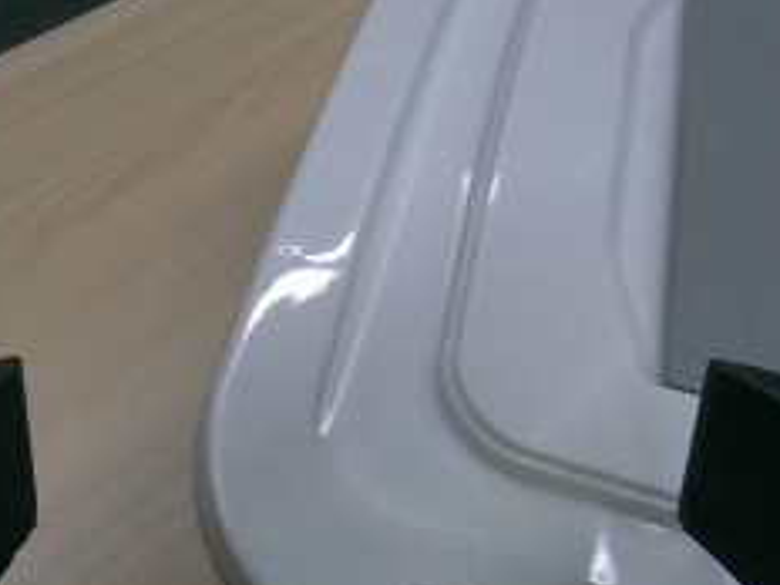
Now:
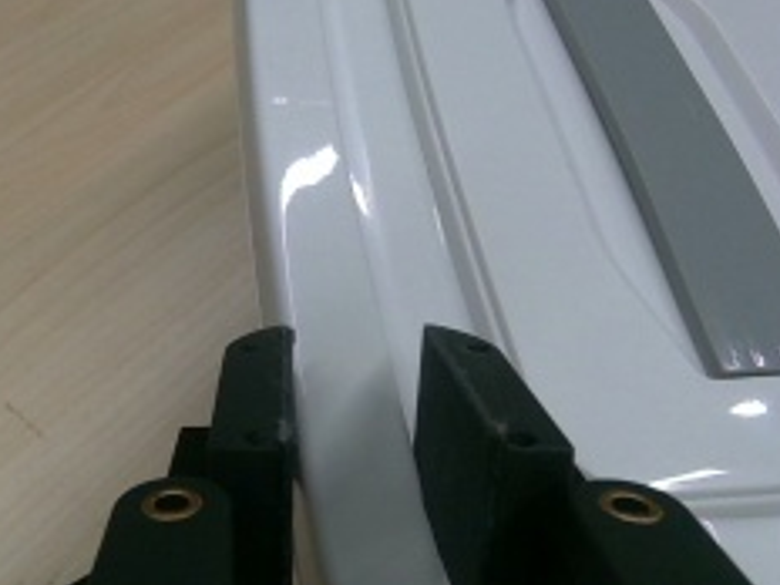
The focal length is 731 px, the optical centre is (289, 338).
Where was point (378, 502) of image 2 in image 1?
out of view
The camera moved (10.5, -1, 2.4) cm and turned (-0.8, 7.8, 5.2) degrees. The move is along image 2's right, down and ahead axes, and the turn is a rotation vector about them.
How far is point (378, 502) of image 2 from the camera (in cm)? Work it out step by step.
Match in image 1: out of view, so can't triangulate
Estimated depth ≈ 9.9 cm
